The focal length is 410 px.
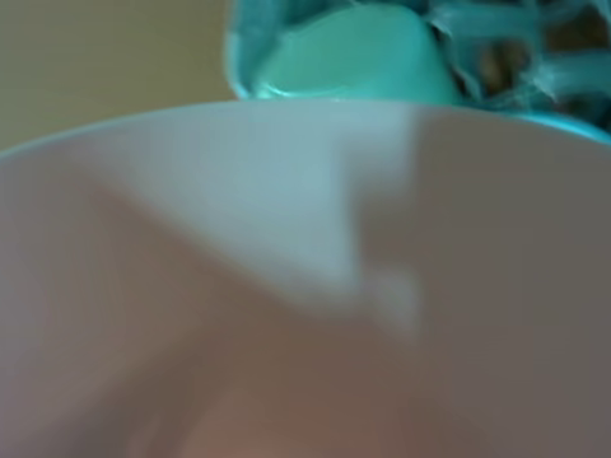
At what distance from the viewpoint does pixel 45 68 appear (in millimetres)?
378

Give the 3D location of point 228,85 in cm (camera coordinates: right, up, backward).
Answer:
(-9.8, 18.1, -51.6)

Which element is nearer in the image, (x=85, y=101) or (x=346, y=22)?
(x=346, y=22)

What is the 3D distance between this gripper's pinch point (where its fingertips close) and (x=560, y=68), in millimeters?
220

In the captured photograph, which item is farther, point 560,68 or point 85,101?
point 85,101

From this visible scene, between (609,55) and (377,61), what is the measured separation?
0.358ft

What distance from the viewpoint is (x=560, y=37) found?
0.218 meters

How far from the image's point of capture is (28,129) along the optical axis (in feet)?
1.373

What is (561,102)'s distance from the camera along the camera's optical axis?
0.223 meters

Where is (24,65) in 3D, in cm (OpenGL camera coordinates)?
(-26.0, 15.1, -36.6)

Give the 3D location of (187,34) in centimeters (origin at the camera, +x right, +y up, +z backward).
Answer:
(-12.5, 20.6, -43.0)

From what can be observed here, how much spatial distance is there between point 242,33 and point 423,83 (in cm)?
14.4

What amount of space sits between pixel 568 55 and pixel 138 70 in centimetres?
39.0

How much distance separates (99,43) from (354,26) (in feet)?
0.930

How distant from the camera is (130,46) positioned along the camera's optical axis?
0.405m

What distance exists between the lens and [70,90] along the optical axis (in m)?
0.410

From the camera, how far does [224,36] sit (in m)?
0.454

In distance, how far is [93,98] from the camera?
431 mm

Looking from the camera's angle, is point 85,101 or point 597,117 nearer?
point 597,117

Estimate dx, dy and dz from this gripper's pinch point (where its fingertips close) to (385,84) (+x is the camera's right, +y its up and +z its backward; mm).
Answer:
(45, 107, -114)

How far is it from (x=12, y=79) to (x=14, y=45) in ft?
0.117

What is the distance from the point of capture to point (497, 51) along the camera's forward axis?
24.1 cm

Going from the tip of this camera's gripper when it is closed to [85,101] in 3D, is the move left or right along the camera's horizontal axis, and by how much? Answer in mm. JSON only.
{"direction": "left", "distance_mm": 230}

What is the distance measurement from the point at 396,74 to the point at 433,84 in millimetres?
26
